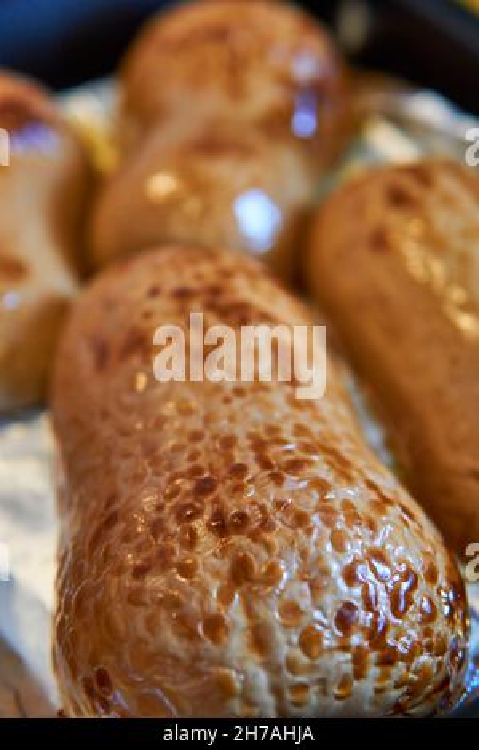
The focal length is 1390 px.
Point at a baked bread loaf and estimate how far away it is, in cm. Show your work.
Position in the image: (232, 527)
Edge pixels: (85, 294), (363, 715)
Apparent size = √((363 − 85)² + (715 − 294)²) = 505 px
Real size ≈ 12.0 cm
Depth = focal length × real size / apparent size = 1390 × 12.0 / 505 = 33.0 cm
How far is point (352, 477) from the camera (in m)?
0.341
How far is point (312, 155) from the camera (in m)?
0.461
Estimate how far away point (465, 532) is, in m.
0.367
